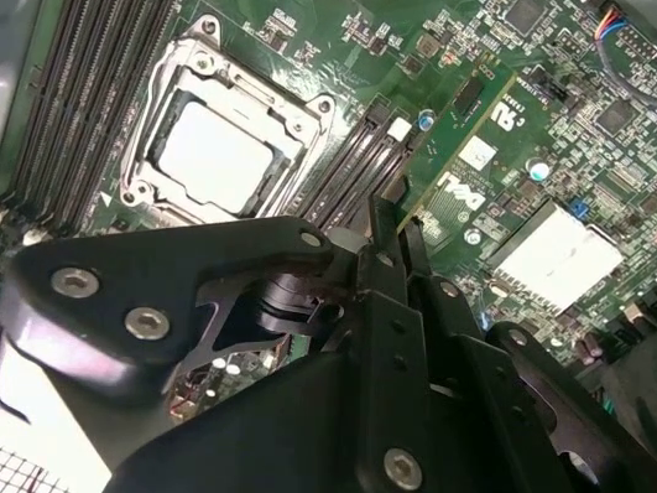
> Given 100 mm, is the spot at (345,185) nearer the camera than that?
Nope
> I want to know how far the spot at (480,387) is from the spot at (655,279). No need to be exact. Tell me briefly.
Roughly 200 mm.
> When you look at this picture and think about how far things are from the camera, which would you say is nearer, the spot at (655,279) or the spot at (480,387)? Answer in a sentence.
I'd say the spot at (480,387).
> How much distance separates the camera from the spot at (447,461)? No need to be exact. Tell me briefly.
Estimated at 77 mm.
